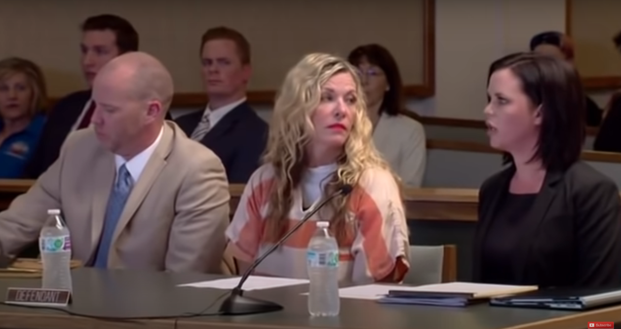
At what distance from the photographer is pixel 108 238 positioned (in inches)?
302

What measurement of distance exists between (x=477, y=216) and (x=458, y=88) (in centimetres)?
819

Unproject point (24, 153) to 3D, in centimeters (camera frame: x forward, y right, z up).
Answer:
(1139, -123, 5)

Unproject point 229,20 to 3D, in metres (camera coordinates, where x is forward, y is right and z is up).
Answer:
(15.31, -0.47, 0.83)

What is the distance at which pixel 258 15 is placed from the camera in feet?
50.7

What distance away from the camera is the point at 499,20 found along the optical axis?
16.2 metres

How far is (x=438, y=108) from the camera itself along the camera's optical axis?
54.1 feet

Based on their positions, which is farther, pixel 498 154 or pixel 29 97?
pixel 498 154

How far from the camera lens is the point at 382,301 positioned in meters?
5.84

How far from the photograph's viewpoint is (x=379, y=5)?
16.0 m

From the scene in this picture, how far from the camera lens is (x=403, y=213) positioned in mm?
7316

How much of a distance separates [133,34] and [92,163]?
3344 mm

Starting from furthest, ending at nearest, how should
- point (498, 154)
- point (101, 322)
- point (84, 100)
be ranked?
point (498, 154) → point (84, 100) → point (101, 322)

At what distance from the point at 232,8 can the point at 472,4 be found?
64.1 inches

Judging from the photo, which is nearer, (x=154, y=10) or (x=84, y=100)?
(x=84, y=100)

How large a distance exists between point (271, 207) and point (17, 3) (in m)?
6.97

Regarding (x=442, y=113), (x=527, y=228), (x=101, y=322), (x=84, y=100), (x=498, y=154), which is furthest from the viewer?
(x=442, y=113)

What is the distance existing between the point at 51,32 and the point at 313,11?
2091mm

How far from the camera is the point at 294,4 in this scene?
51.6 ft

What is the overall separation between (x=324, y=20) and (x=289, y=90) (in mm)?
8390

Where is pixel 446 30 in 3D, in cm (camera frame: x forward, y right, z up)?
(1623, 83, 82)

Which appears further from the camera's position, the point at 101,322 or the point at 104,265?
the point at 104,265

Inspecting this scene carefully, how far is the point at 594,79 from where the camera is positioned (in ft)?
57.9
